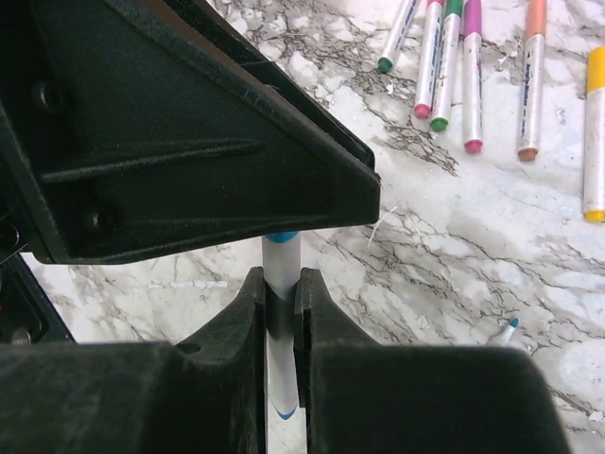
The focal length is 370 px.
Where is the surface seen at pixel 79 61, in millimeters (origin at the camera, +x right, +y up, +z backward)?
(-49, 36, -80)

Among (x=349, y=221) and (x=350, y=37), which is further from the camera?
(x=350, y=37)

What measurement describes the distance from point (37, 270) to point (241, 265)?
0.265 metres

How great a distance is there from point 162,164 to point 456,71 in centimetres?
28.0

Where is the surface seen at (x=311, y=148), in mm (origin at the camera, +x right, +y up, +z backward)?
(2, 19, -91)

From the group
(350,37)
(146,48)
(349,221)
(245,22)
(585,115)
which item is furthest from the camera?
(245,22)

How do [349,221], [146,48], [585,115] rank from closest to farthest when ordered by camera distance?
[146,48] < [349,221] < [585,115]

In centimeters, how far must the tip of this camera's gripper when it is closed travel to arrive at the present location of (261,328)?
6.3

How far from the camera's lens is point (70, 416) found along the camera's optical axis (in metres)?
0.031

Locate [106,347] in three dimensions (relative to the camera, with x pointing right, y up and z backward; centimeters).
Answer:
(-1.9, -1.1, -3.5)

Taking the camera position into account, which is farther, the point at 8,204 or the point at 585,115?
the point at 585,115

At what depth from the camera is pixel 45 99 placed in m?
0.079

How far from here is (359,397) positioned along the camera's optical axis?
0.103 ft

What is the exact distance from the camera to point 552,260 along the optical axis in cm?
26.1

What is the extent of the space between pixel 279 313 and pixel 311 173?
0.043 metres

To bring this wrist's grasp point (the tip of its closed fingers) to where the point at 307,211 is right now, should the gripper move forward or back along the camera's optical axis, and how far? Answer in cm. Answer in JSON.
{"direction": "back", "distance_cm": 4.9}

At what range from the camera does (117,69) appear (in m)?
0.081

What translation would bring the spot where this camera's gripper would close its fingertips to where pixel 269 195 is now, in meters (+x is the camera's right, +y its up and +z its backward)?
(-0.002, 0.027, 0.052)

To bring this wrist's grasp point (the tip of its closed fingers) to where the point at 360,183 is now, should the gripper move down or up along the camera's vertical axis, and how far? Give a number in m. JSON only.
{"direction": "up", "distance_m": 0.030}

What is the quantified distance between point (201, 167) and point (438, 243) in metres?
0.236

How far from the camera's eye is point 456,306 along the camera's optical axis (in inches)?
10.97

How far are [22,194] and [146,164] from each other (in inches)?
1.07

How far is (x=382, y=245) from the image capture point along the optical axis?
30.1 cm

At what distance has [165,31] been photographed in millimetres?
74

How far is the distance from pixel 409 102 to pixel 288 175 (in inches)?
9.76

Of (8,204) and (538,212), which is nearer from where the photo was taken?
(8,204)

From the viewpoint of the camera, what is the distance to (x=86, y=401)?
3.1 centimetres
